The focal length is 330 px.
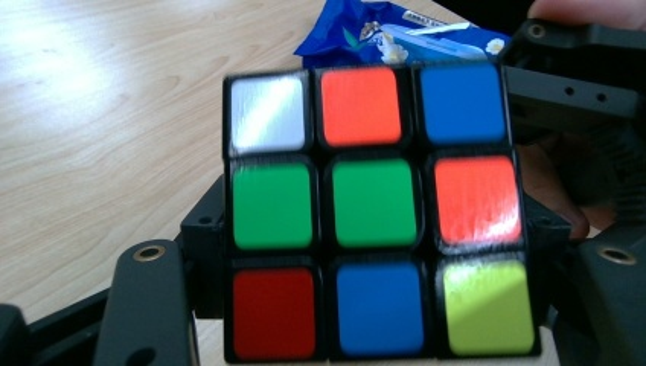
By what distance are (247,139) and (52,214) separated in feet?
0.562

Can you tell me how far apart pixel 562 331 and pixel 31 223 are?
0.753 ft

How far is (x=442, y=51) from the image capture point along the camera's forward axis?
0.922 feet

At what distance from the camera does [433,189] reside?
66 millimetres

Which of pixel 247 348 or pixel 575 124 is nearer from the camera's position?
pixel 247 348

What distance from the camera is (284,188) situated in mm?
69

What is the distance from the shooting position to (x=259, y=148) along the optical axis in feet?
0.231

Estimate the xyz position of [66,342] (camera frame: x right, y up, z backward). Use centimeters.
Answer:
(-4.9, -3.0, -6.3)

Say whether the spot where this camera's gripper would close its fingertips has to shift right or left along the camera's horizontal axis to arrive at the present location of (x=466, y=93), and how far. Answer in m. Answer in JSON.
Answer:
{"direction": "right", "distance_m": 0.020}

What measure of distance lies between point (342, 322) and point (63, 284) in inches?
6.40

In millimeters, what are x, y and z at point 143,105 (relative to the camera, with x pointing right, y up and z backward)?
(-130, 56, -238)

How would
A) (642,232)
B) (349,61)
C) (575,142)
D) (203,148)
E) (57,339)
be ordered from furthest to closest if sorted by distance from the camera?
(349,61), (203,148), (575,142), (642,232), (57,339)

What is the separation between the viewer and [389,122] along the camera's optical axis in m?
0.069

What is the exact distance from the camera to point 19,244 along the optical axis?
0.166 m

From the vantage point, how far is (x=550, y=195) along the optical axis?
14.8cm

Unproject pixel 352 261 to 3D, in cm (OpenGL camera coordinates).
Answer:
(0.6, -1.6, -6.6)

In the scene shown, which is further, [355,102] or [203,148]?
[203,148]

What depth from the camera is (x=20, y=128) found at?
0.206 m

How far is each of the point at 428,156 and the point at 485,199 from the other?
0.014 meters

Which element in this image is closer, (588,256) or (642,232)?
(588,256)

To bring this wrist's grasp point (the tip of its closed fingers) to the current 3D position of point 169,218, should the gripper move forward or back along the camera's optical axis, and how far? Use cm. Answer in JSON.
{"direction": "forward", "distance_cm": 8.0}

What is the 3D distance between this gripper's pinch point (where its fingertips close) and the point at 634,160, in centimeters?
9.8

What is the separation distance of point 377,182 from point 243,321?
0.129 feet

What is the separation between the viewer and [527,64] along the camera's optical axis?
0.115m

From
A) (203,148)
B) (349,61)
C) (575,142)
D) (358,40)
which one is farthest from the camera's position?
(358,40)

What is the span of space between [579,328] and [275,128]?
2.81 inches

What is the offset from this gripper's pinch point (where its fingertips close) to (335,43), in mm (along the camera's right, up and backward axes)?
(2, 131, -193)
